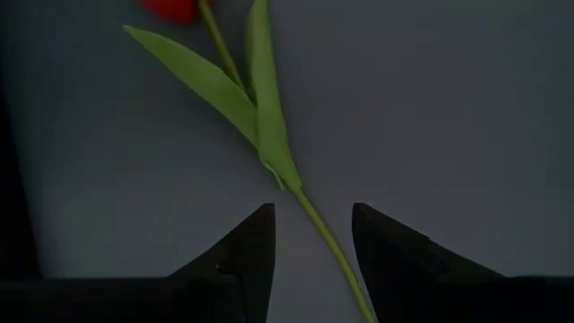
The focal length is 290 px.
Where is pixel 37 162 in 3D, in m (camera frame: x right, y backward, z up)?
(-0.134, -0.153, 0.001)

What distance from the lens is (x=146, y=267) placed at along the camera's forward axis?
0.177 m

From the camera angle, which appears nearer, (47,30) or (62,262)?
(47,30)

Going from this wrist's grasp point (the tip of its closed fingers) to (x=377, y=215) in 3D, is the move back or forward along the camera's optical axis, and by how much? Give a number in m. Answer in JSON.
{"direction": "back", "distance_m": 0.020}

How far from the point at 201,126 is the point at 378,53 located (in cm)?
9.9

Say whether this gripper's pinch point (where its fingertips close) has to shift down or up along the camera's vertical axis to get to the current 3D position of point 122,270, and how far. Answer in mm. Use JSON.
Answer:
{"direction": "down", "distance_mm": 46}

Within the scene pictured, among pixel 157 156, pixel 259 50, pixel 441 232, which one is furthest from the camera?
pixel 441 232

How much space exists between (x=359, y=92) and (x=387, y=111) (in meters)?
0.019

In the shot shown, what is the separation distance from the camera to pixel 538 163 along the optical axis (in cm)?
17.2

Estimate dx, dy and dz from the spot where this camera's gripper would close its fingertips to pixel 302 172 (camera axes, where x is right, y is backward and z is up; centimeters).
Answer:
(-0.2, -5.6, 1.4)

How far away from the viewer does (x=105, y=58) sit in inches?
5.52

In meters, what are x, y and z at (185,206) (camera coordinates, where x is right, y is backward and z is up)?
(-0.060, -0.167, -0.025)

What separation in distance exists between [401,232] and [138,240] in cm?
15.5

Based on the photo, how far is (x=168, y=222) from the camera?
0.556ft

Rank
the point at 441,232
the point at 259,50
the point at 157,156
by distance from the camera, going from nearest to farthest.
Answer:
the point at 259,50 < the point at 157,156 < the point at 441,232

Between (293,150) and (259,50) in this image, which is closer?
(259,50)

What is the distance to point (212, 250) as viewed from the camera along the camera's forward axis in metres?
0.067

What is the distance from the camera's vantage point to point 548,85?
0.518 ft

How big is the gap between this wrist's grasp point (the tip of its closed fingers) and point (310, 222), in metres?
0.068

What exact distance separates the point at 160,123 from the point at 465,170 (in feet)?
0.571

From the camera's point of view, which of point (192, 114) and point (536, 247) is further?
point (536, 247)

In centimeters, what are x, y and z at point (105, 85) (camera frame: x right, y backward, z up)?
(-9.2, -14.4, 3.9)

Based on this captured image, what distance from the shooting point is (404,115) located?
0.158m

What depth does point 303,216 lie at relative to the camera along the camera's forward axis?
17.3 cm

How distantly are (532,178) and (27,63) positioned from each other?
0.283 metres

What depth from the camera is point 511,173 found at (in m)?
0.173

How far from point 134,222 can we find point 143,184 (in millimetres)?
25
